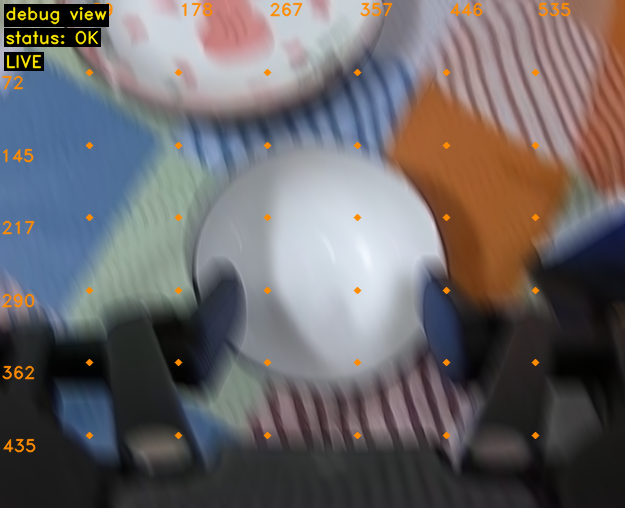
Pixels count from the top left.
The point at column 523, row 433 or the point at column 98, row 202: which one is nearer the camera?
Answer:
point at column 523, row 433
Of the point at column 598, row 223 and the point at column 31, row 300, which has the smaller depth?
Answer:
point at column 31, row 300
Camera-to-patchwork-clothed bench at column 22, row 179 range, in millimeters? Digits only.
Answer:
322
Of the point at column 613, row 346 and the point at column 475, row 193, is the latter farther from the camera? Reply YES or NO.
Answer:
YES.
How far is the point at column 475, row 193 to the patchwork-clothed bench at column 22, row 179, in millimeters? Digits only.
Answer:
284
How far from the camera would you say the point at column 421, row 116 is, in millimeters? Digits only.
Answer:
362
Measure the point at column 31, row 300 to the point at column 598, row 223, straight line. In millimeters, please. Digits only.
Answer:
368
